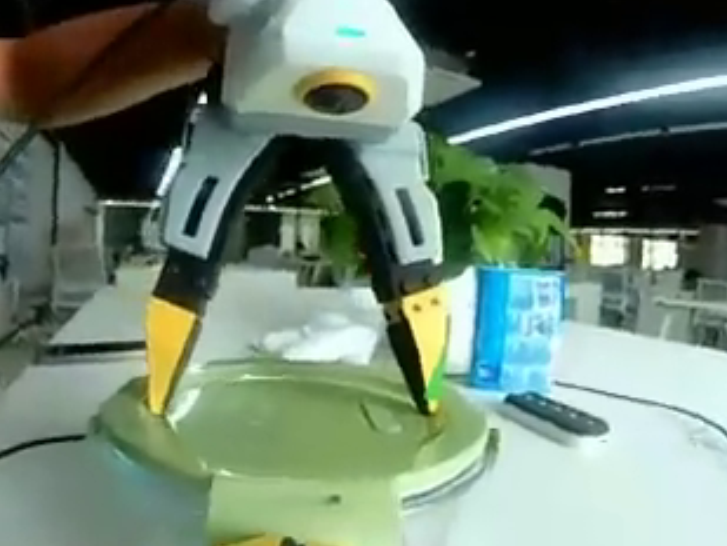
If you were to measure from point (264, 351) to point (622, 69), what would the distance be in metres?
4.038

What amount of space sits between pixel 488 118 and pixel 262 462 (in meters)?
4.946

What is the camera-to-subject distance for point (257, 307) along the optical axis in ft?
3.866

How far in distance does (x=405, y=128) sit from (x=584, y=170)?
5.874m

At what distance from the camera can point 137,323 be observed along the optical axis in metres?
0.839

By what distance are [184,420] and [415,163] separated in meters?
0.153

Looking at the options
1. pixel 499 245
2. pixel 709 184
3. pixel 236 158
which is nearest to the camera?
pixel 236 158

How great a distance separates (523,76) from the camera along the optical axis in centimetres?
394.7

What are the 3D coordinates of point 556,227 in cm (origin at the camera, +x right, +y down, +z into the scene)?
(27.2, -6.6, 66.4)

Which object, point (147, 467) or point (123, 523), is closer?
point (147, 467)

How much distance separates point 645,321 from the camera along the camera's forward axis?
396.1cm

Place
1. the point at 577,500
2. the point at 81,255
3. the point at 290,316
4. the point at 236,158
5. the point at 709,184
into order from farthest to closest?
the point at 709,184 > the point at 81,255 > the point at 290,316 > the point at 577,500 > the point at 236,158

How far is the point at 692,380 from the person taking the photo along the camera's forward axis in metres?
0.608

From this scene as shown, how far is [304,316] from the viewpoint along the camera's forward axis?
1.051 metres

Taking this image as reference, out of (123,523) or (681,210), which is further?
(681,210)

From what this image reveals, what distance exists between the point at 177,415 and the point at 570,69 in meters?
4.291

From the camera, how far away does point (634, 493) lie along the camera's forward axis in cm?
27.6

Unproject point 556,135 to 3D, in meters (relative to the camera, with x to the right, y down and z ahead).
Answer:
(2.085, -1.481, 4.936)

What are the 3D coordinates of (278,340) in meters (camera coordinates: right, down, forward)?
(-0.105, 0.084, 0.613)

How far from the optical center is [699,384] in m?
0.583

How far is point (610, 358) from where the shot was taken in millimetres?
748

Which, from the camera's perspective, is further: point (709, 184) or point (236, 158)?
point (709, 184)

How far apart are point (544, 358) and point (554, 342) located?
2.1cm
